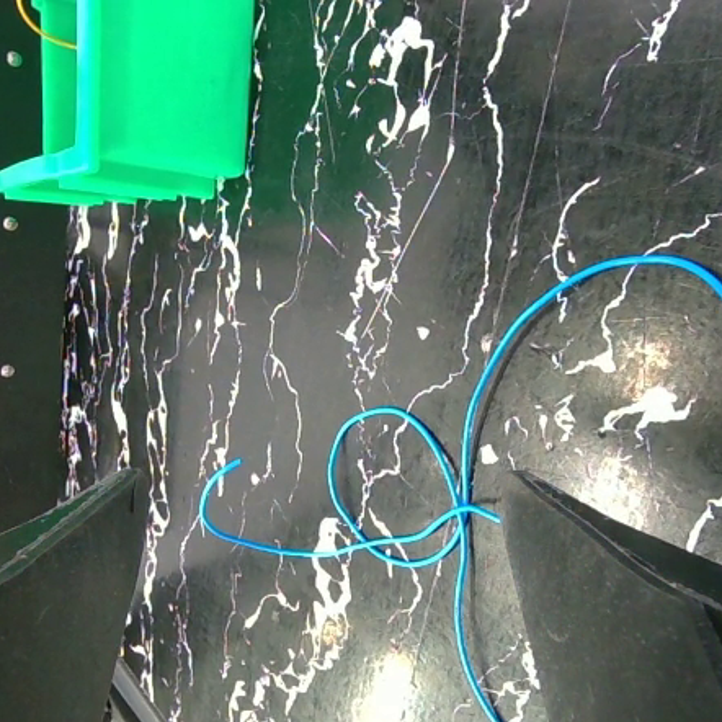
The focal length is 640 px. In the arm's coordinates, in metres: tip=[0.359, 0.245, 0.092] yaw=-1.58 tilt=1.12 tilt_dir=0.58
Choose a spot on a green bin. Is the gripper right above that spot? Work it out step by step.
Green bin: pixel (147, 102)
Spot straight below the gripper: (514, 455)
Offset right in the picture ≈ -0.126 m
Offset up in the picture ≈ 0.137 m
Picture right, in the arm's axes = (cos(yaw), sin(yaw)) = (cos(-1.58), sin(-1.58)) = (-0.009, -1.000)
Picture up, in the arm's axes = (-sin(yaw), cos(yaw)) = (1.000, -0.009)
Move = offset right × picture right + offset up × picture up = -0.126 × (-0.009, -1.000) + 0.137 × (1.000, -0.009) = (0.138, 0.125) m
New position = tip + move = (0.359, 0.245) + (0.138, 0.125) = (0.497, 0.370) m
Distance to move = √(0.138² + 0.125²) = 0.186 m
Lined up (within 0.02 m)? 0.186 ≥ 0.02, so no
